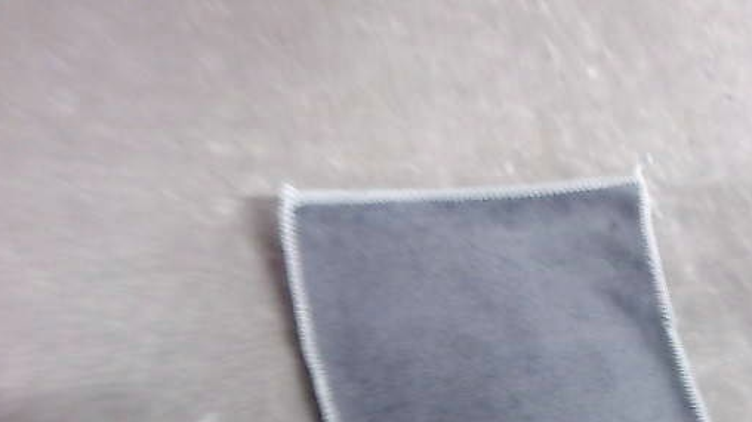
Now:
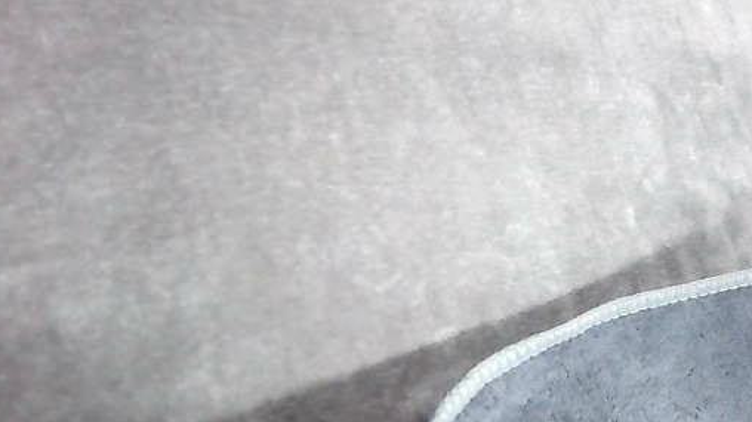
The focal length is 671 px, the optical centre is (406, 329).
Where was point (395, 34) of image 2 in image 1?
[356, 72]
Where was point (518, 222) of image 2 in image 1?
[423, 154]
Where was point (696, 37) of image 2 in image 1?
[577, 86]
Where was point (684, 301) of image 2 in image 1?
[530, 199]
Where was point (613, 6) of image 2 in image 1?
[504, 67]
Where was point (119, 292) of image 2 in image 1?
[228, 143]
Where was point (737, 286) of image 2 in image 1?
[566, 192]
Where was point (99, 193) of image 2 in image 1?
[223, 112]
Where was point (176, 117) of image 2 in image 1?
[253, 92]
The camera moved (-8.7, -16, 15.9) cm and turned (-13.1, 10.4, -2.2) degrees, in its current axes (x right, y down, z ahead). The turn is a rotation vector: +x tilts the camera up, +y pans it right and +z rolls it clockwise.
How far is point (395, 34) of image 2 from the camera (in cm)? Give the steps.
Match in image 1: (356, 72)
Lens distortion: small
Without the rotation = (356, 72) rotated by (13.1, -10.4, 2.2) degrees = (230, -142)
Shift in y = -142 - 34 = -176 px
Pixels from centre = -142 - 329 = -471 px
Depth = (focal length · move down - pixels from centre · move ahead) / shift = (671 · (-16) - (-471) · 15.9) / (-176) = (-10736 - (-7488.9)) / (-176) = -3247.1 / (-176) = 18.4 cm
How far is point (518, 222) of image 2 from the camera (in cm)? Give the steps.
Match in image 1: (423, 154)
Lens distortion: small
Without the rotation = (423, 154) rotated by (13.1, -10.4, 2.2) degrees = (306, -29)
Shift in y = -29 - 222 = -251 px
Pixels from centre = -29 - 329 = -358 px
Depth = (focal length · move down - pixels from centre · move ahead) / shift = (671 · (-16) - (-358) · 15.9) / (-251) = (-10736 - (-5692.2)) / (-251) = -5043.8 / (-251) = 20.1 cm
